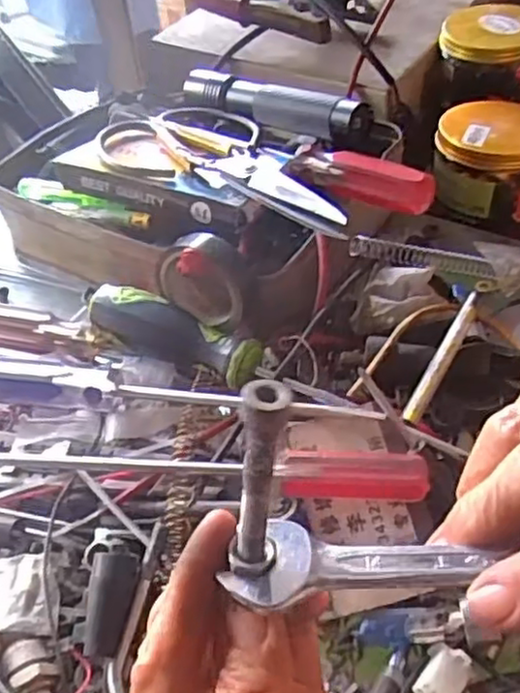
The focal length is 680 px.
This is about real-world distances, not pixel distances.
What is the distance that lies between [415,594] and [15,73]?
2.255 meters

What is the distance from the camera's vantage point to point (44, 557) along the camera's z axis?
325mm

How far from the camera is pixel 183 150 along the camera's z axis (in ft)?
1.430

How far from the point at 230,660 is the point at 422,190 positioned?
29.1cm

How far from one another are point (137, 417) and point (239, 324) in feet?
0.253

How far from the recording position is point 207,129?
0.490 metres

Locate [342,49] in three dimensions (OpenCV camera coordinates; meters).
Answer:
(0.068, -0.245, 0.552)

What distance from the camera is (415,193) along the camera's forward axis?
1.312ft

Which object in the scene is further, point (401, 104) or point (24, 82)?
point (24, 82)

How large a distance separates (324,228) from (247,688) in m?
0.235

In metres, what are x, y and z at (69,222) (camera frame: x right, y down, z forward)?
(-0.122, -0.080, 0.439)

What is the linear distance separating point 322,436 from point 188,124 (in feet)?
0.917

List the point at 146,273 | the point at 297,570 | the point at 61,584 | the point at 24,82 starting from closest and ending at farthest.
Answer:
the point at 297,570 → the point at 61,584 → the point at 146,273 → the point at 24,82

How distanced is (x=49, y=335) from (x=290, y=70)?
12.17 inches

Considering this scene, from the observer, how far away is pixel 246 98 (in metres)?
0.488

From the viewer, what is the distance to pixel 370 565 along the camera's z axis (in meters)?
0.202

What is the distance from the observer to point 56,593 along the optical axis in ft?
1.025

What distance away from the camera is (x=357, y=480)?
0.996ft

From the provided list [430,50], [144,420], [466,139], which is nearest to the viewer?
[144,420]

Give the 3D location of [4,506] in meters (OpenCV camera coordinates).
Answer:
(-0.127, 0.080, 0.346)

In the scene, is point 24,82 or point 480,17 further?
point 24,82

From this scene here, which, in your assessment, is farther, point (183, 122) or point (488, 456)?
point (183, 122)

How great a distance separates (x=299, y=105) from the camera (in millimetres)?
459
